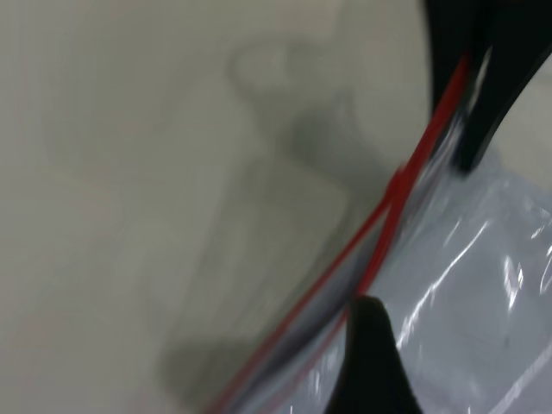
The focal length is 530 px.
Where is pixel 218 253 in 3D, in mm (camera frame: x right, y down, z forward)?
(-35, 22, 296)

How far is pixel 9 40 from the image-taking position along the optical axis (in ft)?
1.070

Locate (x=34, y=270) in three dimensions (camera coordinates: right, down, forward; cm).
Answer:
(-13.3, 3.1, 28.6)

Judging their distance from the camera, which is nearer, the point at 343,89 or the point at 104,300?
the point at 104,300

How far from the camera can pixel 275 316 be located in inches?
11.37

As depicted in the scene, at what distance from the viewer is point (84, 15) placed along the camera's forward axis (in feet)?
1.098

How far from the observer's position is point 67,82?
32.1 centimetres

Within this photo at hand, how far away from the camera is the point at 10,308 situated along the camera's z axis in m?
0.280

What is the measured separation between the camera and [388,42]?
0.346 m

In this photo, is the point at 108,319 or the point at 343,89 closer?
the point at 108,319

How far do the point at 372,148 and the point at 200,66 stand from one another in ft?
0.387

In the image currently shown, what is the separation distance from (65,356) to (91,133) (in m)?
0.127

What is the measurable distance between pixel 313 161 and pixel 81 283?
14.8 centimetres

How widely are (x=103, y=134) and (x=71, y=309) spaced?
103mm

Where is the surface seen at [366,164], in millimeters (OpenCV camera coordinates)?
(51, -30, 320)

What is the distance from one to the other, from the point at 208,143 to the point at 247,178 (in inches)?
1.27

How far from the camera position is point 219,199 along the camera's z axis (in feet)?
1.001

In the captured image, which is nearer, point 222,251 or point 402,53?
point 222,251

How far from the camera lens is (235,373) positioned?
28.0 centimetres

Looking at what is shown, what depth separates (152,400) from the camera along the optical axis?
10.69 inches

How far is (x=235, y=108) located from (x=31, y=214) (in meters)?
0.131
